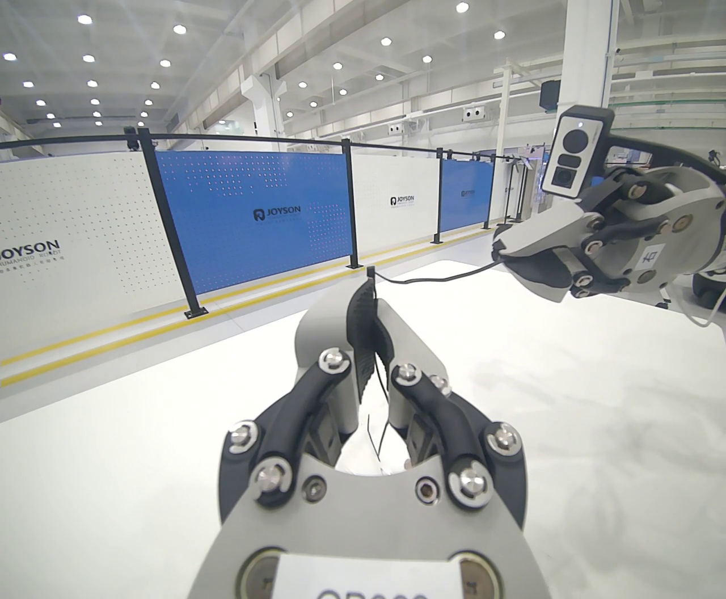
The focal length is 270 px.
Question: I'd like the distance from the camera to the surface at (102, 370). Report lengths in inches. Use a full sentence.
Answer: From where the picture was taken, the surface at (102, 370) is about 52.6 inches away.

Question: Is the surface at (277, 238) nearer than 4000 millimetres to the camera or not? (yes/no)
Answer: Yes.

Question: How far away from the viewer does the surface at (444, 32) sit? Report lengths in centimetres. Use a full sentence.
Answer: The estimated depth of the surface at (444, 32) from the camera is 400.9 centimetres.

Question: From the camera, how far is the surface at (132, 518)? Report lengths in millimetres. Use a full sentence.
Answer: The surface at (132, 518) is at a depth of 199 millimetres.

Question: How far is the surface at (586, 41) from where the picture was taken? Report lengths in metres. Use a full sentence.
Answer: The surface at (586, 41) appears at a camera distance of 3.095 metres.

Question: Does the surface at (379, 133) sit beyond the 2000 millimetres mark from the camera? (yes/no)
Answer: Yes.

